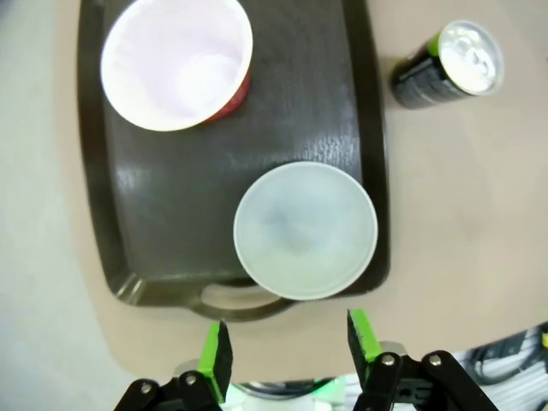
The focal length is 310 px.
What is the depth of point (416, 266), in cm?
29.6
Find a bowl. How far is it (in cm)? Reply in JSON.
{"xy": [306, 229], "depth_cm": 29.0}
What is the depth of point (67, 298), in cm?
34.6
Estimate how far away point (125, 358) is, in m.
0.346
